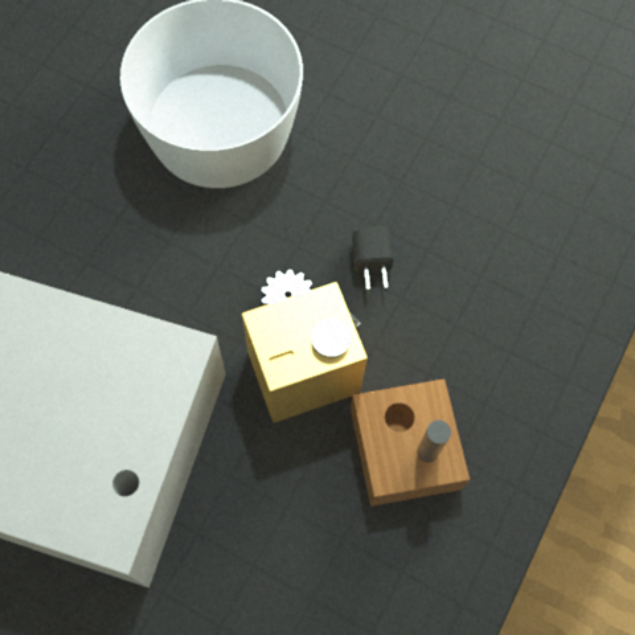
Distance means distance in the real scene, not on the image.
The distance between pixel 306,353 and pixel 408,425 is 3.9 inches.
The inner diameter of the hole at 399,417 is 0.8 inches.
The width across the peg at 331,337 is 0.9 inches.
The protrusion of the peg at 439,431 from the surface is 2.1 inches.
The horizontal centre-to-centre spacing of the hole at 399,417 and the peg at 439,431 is 1.1 inches.
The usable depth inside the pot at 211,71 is 2.6 inches.
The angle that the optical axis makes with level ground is 69 deg.
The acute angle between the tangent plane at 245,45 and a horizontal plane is 80 deg.
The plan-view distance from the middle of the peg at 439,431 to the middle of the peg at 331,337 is 3.5 inches.
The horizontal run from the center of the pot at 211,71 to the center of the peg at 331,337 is 8.8 inches.
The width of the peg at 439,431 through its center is 0.6 inches.
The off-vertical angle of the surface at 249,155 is 7 deg.
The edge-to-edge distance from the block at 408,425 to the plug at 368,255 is 3.1 inches.
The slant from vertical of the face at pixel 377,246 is 90 deg.
